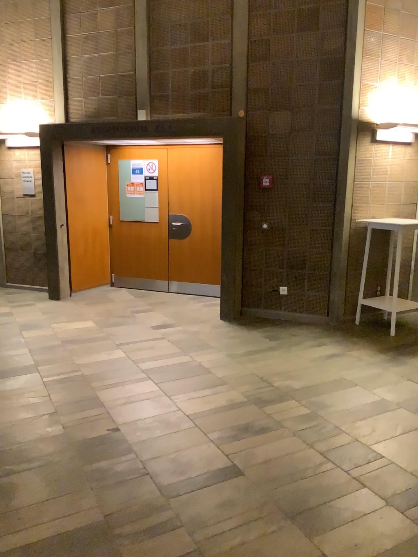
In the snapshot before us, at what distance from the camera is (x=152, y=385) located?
3.54 metres

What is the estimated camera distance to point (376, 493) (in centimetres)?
232

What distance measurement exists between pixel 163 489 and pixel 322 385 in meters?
1.71

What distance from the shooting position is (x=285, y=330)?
495 cm

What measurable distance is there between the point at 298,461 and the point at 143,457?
0.87 meters

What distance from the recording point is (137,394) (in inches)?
133

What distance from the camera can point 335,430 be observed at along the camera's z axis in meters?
2.92

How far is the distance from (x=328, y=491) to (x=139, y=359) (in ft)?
7.06

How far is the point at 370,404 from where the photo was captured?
10.8 ft

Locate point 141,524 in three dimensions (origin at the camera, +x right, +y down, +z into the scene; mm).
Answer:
(-302, 1143, 2094)

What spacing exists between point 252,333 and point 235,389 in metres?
1.42

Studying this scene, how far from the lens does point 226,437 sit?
283 cm

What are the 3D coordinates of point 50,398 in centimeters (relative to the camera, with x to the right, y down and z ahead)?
(-113, 90, 331)

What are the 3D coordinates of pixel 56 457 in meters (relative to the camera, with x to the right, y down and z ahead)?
(-0.85, 1.03, 2.59)

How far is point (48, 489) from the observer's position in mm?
2316

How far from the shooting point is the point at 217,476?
7.99 feet
